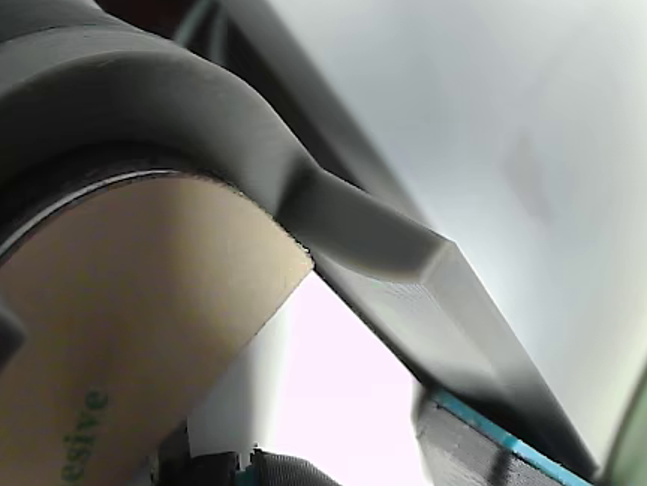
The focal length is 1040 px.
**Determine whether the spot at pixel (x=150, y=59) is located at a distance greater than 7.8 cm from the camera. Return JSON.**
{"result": true}

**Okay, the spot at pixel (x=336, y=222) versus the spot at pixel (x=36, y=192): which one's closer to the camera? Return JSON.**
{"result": "spot at pixel (x=36, y=192)"}

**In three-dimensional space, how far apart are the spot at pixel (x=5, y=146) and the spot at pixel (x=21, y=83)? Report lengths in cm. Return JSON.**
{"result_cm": 0.6}

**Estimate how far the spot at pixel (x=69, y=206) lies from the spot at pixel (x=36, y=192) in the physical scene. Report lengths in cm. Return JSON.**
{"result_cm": 0.4}

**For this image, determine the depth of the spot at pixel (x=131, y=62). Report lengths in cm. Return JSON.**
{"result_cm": 10.1}

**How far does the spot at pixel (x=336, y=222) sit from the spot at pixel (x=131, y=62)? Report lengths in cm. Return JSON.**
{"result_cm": 3.4}

